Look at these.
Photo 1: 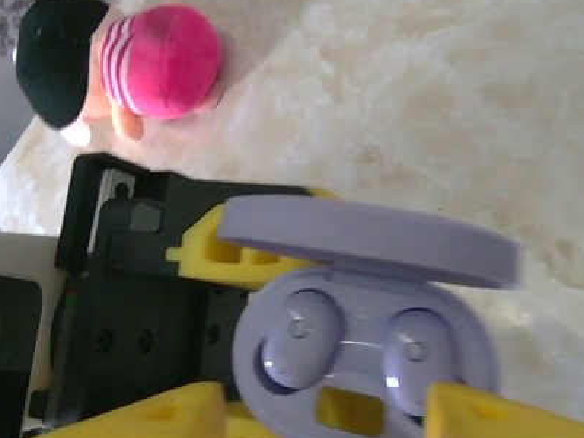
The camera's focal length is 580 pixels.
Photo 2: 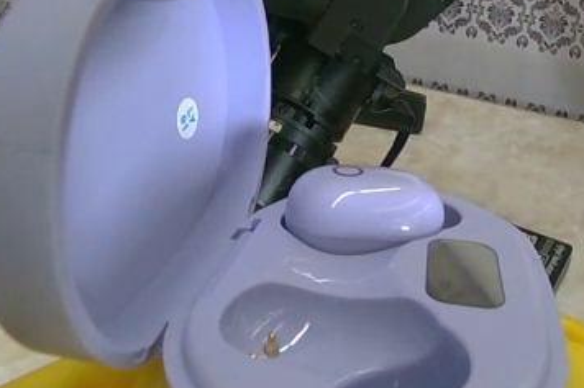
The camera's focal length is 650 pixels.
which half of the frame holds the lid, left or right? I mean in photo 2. Left.
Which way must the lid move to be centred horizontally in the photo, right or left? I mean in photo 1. Left.
